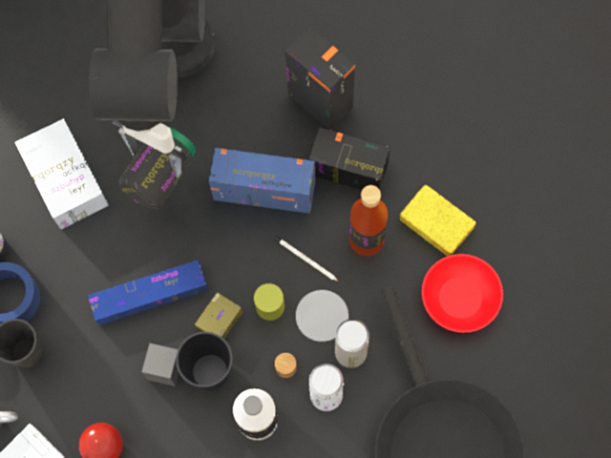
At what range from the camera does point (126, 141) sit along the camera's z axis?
1948mm

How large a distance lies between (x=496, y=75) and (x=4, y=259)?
36.66 inches

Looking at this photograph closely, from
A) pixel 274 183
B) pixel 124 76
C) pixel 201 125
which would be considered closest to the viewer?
pixel 124 76

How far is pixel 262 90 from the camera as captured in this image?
220.2 centimetres

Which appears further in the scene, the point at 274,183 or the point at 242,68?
the point at 242,68

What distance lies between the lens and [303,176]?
80.53 inches

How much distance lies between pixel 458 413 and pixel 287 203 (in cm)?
45.7

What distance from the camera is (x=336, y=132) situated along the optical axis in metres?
2.092

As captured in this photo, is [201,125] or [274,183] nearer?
[274,183]

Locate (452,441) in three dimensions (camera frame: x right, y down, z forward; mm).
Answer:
(242, 348, 1997)

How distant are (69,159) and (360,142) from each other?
1.645ft

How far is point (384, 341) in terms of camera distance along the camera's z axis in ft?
6.741

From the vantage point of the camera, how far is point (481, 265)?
81.26 inches

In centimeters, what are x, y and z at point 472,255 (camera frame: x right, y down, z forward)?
(28.7, 4.5, 209.8)

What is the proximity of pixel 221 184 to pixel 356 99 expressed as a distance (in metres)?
0.315

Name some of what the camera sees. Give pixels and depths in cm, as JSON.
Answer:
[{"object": "box", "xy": [219, 316], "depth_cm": 204.1}, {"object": "sponge", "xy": [436, 220], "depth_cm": 208.4}]

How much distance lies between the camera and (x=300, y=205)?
6.872ft

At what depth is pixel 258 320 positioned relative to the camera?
6.792 ft
